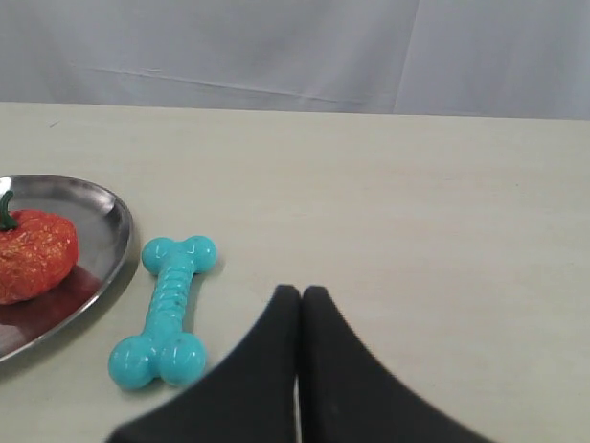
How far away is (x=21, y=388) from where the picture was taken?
30.9 centimetres

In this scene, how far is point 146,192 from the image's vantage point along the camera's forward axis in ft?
1.635

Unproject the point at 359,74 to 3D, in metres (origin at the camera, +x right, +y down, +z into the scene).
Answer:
(0.137, -0.311, 0.991)

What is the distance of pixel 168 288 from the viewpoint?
0.351 meters

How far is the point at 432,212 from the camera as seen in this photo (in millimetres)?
470

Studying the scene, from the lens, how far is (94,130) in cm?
62.1

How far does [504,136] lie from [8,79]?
96.8cm

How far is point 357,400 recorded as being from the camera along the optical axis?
6.9 cm

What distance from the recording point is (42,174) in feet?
1.739

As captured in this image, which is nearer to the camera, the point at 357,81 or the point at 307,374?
the point at 307,374

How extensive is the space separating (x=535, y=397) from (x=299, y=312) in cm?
26.9

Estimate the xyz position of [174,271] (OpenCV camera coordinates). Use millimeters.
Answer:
(-92, 39, 364)

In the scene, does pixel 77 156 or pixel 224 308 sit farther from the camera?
pixel 77 156

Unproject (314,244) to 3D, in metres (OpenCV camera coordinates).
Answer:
(0.018, 0.021, 0.427)

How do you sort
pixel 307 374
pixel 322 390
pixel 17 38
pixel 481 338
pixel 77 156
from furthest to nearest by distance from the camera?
pixel 17 38, pixel 77 156, pixel 481 338, pixel 307 374, pixel 322 390

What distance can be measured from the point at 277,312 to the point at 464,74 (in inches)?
39.08

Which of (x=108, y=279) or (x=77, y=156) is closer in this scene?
(x=108, y=279)

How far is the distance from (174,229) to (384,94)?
2.304 feet

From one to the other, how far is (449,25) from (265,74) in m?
0.380

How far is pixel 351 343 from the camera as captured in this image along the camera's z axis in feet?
0.292

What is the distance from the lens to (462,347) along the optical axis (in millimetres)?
336

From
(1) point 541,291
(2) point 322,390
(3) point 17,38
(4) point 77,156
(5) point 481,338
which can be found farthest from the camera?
(3) point 17,38

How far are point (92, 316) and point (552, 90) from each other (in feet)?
3.189
